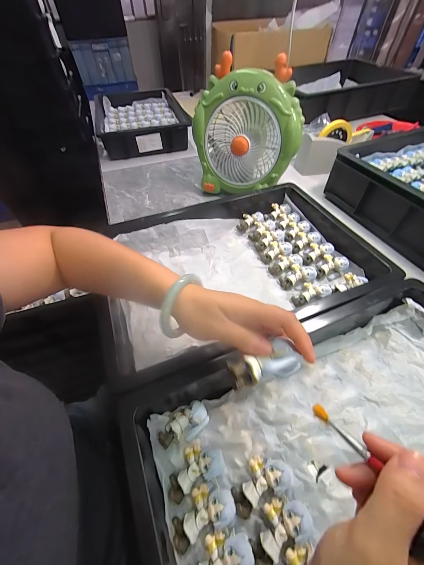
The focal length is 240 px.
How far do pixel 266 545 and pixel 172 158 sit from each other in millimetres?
921

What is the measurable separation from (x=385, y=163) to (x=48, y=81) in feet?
3.635

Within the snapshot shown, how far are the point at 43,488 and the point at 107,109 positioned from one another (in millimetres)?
1202

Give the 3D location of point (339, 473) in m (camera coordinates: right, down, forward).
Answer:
(0.078, 0.116, 0.144)

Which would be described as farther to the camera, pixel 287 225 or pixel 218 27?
pixel 218 27

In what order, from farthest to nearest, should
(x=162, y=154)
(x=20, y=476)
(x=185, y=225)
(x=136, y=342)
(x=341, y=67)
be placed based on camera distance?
(x=341, y=67) → (x=162, y=154) → (x=185, y=225) → (x=136, y=342) → (x=20, y=476)

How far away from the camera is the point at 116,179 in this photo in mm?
750

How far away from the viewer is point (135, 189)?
0.706 metres

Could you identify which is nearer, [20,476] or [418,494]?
[418,494]

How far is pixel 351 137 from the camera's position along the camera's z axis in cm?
69.8

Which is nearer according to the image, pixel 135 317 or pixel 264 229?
pixel 135 317

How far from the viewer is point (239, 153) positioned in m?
0.564

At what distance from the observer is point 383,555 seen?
0.101 meters

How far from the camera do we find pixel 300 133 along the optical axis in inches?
20.70

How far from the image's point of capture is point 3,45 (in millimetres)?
743

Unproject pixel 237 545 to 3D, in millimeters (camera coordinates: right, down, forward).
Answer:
(22, 234, 209)

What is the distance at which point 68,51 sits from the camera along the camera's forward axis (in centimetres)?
163.5

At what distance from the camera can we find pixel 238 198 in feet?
1.630

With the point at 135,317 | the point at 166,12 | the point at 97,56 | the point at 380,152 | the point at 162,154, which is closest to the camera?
the point at 135,317

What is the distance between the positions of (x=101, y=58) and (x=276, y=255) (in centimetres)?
208.6

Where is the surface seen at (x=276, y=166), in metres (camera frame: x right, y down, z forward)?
(0.149, -0.272, 0.560)

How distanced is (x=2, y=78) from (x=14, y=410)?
1.173 m

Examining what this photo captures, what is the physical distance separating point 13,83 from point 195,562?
4.371ft
